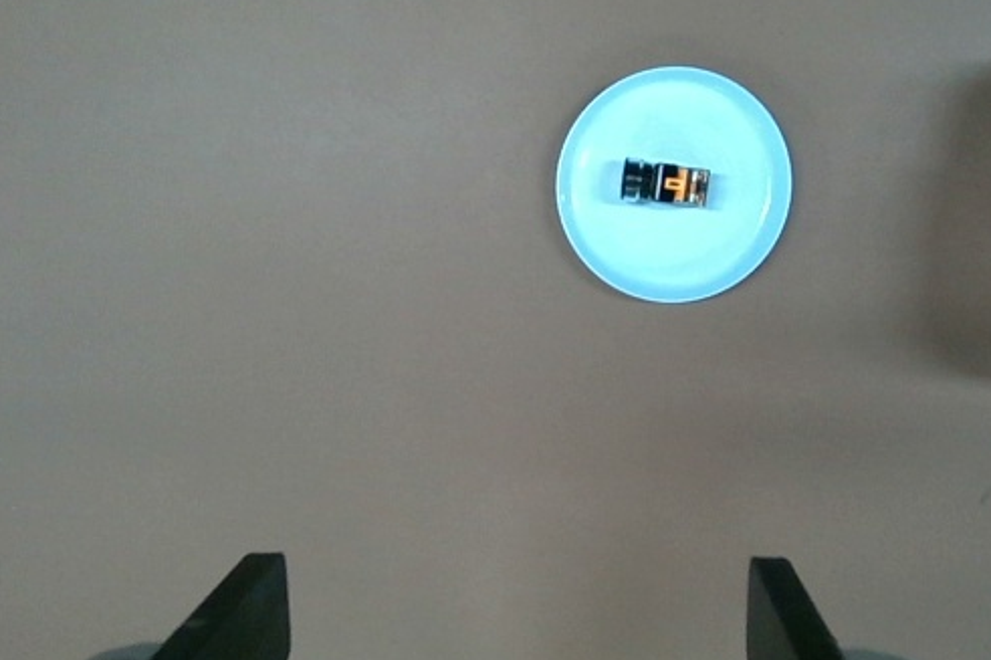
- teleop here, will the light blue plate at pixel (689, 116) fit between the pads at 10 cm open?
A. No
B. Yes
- A
